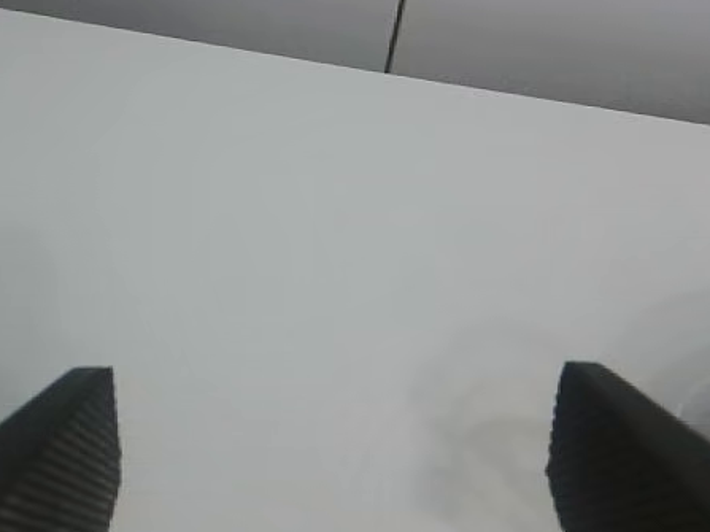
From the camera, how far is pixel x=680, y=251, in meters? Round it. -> around 0.42 meters
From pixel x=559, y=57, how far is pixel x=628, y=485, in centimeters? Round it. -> around 52 centimeters
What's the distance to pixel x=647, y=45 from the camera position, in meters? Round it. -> around 0.57 meters
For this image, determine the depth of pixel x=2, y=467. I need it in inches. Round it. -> around 4 inches
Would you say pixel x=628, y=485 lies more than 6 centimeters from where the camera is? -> yes
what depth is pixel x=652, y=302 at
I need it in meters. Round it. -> around 0.40 meters
